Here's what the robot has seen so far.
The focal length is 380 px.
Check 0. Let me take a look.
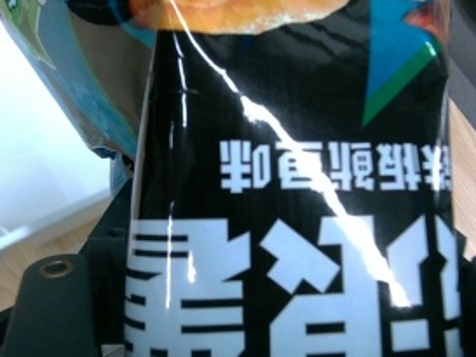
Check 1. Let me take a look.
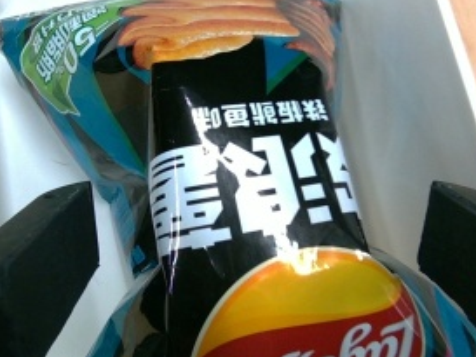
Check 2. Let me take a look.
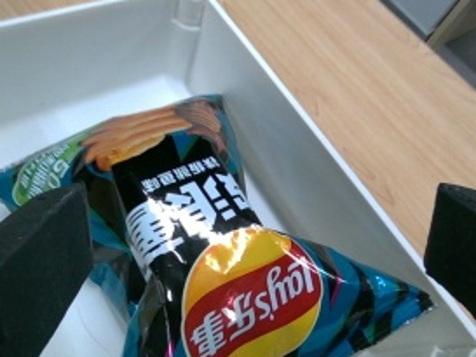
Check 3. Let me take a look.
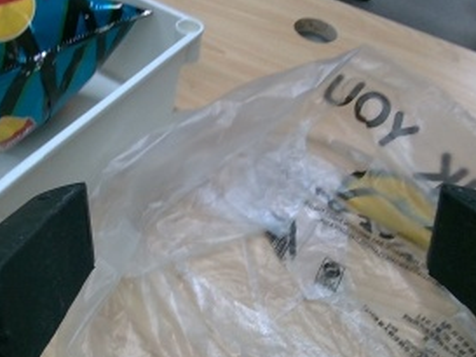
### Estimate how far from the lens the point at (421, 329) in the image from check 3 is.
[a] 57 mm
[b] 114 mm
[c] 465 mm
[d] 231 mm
[d]

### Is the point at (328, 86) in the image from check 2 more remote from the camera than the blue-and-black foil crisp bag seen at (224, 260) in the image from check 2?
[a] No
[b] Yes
[b]

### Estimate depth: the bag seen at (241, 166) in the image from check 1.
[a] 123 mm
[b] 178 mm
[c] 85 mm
[c]

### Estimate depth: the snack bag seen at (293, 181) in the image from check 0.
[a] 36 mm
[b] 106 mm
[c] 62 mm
[c]

